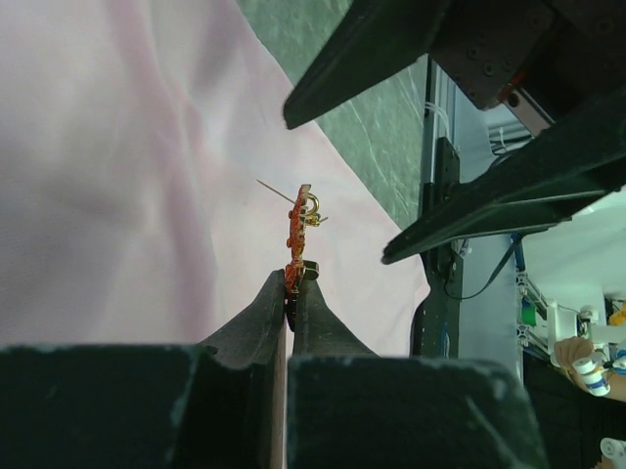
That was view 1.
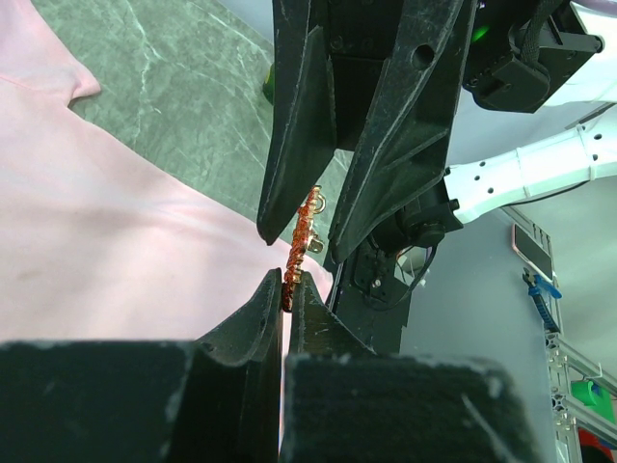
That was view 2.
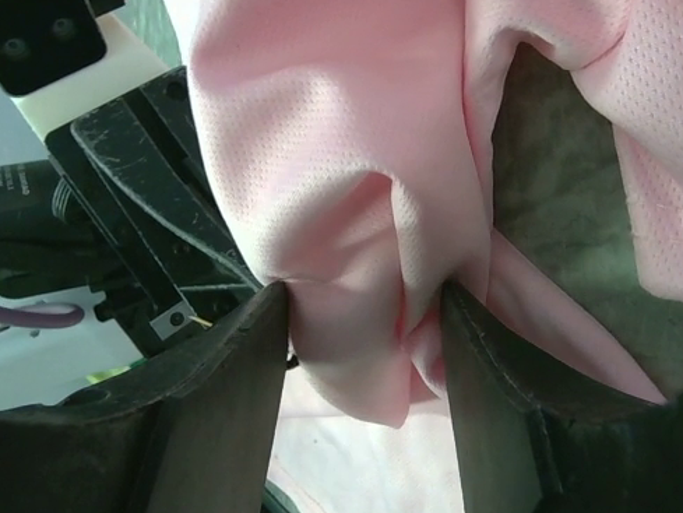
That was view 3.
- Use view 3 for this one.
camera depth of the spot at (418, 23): 12.2 cm
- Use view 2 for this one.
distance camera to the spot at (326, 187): 57.5 cm
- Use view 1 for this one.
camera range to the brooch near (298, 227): 12.5 cm
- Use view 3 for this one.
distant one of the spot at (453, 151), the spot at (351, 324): The spot at (351, 324)
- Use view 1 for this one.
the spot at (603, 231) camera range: 142.3 cm
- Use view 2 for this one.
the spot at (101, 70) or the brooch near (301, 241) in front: The brooch near (301, 241)
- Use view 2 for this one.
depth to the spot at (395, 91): 13.5 cm
